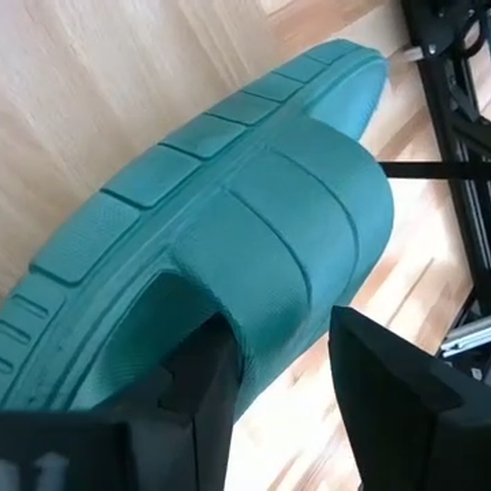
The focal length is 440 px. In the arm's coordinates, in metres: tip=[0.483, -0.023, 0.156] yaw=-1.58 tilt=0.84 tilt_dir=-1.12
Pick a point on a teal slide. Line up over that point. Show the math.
Teal slide: pixel (218, 232)
Where the gripper would land: (287, 326)
Offset right in the image ≈ -0.011 m
Offset up in the image ≈ 0.023 m
Image right, in the arm's axes = (cos(yaw), sin(yaw)) = (cos(-1.58), sin(-1.58)) = (-0.009, -1.000)
Image up, in the arm's axes = (-sin(yaw), cos(yaw)) = (1.000, -0.009)
Move = offset right × image right + offset up × image up = -0.011 × (-0.009, -1.000) + 0.023 × (1.000, -0.009) = (0.023, 0.011) m
Goal = tip + move = (0.483, -0.023) + (0.023, 0.011) = (0.506, -0.012) m
Distance to move = √(0.023² + 0.011²) = 0.025 m
Already lined up (within 0.02 m)? 0.025 ≥ 0.02, so no
